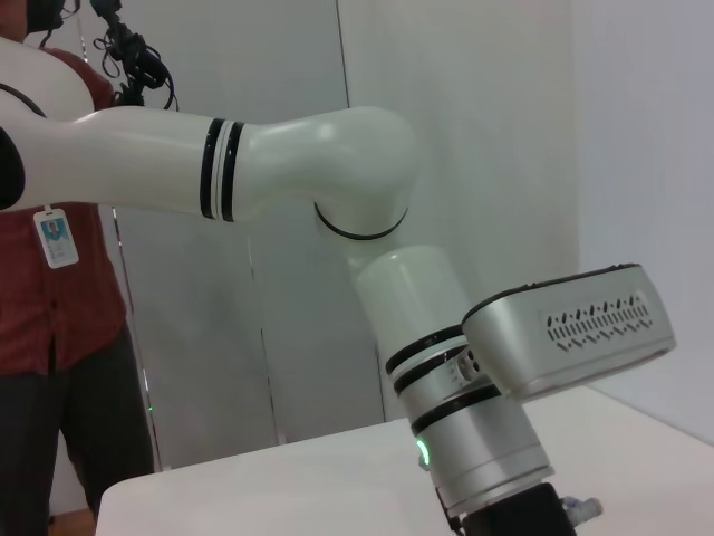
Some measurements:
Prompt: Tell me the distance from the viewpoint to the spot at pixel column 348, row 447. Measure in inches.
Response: About 28.9 inches

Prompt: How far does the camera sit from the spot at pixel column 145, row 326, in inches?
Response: About 80.0 inches

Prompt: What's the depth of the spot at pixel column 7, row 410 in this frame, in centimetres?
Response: About 107.4 centimetres

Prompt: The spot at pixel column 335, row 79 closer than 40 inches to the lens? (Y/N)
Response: N

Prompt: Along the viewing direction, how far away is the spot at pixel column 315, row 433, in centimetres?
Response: About 222.3 centimetres

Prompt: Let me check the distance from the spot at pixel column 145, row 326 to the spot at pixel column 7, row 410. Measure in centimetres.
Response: About 96.3 centimetres

